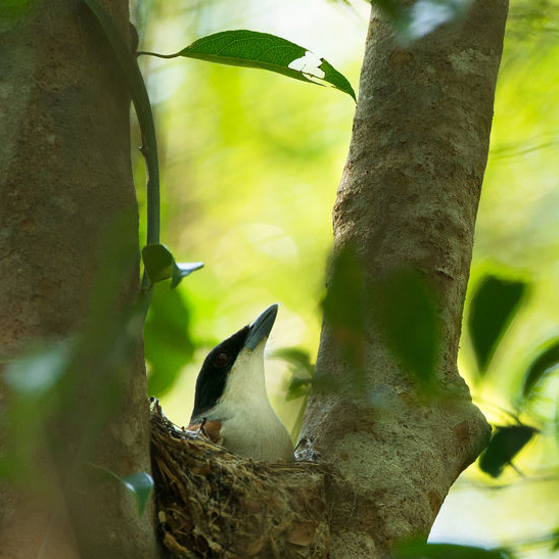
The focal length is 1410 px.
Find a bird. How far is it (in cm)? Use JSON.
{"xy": [241, 397], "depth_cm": 83.7}
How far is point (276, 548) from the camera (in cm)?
48.5
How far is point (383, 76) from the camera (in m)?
0.561
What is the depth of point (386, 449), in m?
0.515
